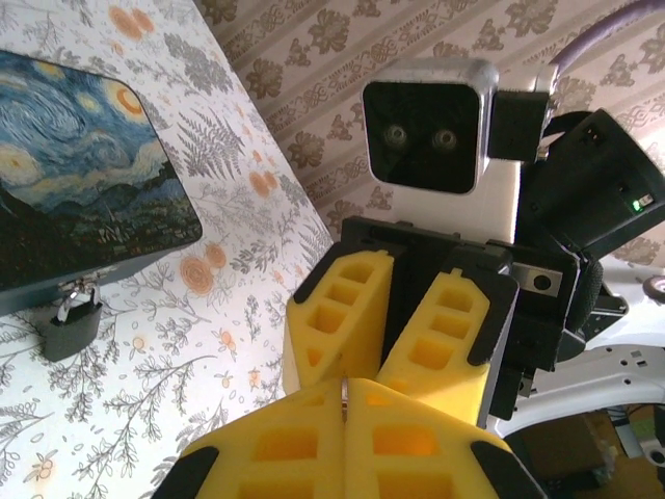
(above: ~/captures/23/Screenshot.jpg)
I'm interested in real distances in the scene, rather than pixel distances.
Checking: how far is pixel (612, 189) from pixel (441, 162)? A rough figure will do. 10 cm.
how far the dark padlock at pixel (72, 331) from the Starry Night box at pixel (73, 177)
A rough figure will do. 9 cm.
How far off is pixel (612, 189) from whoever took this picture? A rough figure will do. 18 cm.
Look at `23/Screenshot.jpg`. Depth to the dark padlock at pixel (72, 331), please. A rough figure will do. 24 cm.
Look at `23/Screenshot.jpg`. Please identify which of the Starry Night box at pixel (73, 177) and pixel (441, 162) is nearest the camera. Pixel (441, 162).
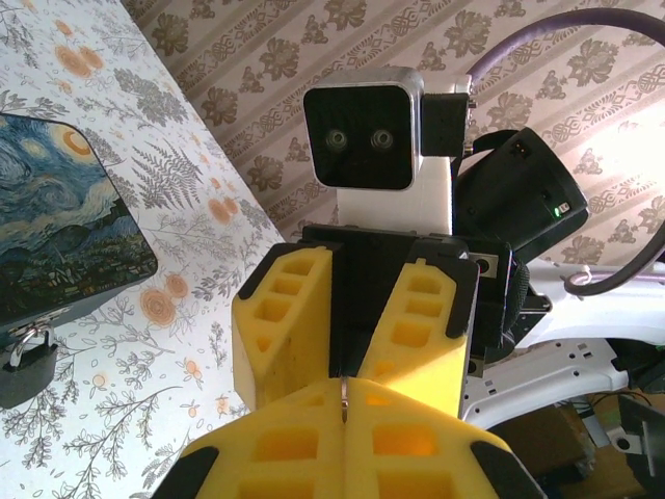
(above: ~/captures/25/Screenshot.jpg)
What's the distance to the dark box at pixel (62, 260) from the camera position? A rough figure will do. 24 cm.
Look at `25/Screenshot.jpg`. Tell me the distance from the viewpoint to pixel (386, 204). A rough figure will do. 17 cm.
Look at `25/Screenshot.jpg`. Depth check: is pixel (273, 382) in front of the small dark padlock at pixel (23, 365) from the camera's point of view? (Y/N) Y.
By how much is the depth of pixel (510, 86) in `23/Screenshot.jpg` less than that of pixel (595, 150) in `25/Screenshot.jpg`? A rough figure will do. 52 cm.
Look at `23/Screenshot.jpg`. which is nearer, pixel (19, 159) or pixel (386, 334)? Pixel (386, 334).
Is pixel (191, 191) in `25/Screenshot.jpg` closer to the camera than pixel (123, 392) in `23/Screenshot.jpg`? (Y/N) N.
